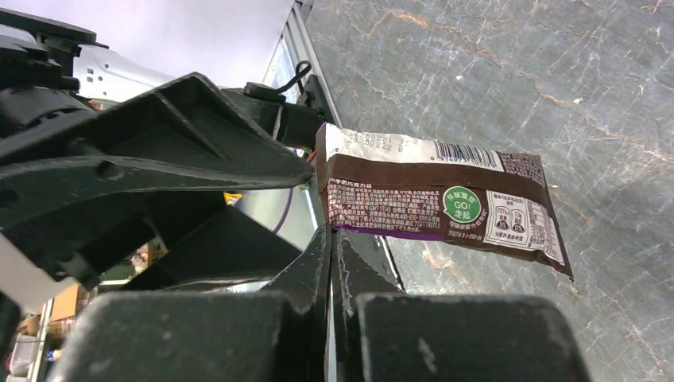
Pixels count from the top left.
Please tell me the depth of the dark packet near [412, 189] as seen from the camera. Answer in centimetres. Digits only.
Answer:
14.9
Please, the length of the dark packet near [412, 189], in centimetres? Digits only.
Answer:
11.5
